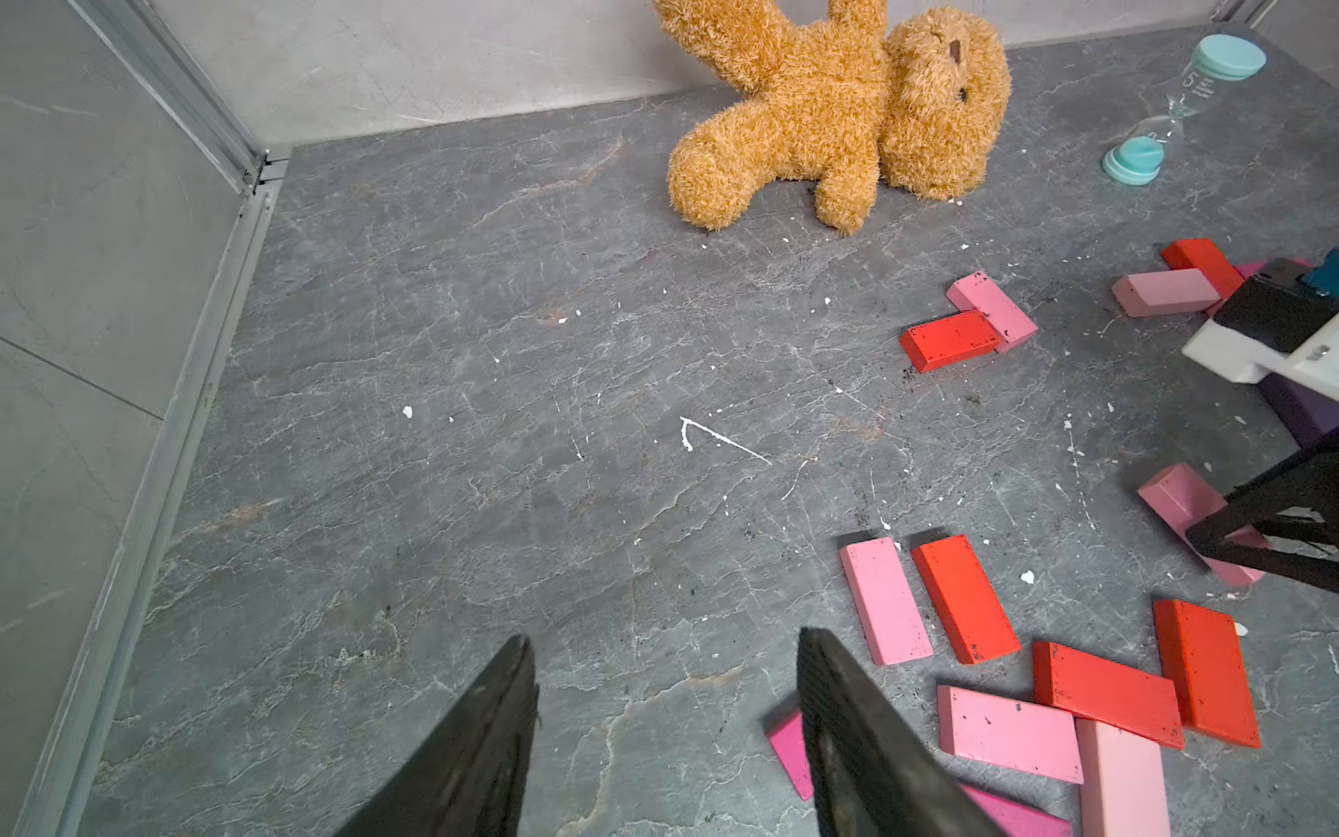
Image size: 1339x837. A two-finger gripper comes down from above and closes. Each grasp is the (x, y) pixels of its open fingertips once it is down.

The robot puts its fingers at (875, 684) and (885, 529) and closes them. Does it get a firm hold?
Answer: Yes

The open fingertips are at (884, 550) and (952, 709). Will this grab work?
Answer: No

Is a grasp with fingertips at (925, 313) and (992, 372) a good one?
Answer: Yes

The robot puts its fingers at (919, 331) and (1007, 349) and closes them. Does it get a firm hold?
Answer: No

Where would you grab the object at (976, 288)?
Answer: [[939, 311], [992, 368]]

